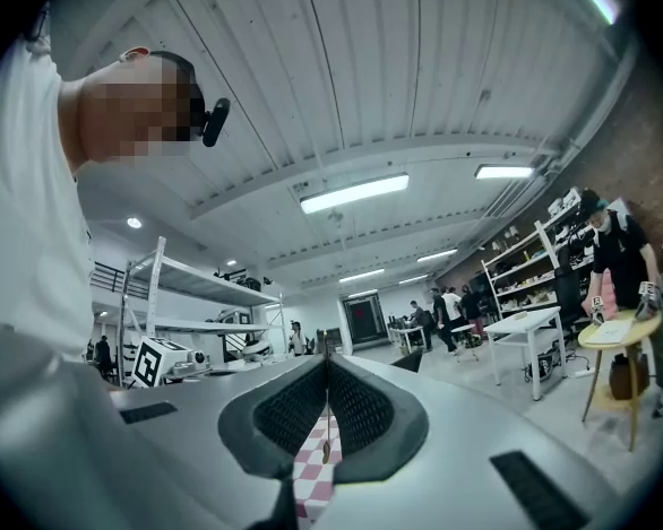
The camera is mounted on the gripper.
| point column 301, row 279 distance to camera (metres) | 4.83 |
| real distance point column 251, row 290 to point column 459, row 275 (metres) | 6.01 |
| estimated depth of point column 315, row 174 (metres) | 1.62 |
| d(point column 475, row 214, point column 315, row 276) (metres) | 4.34 |
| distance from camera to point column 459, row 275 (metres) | 4.92 |
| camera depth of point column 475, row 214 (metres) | 3.14 |
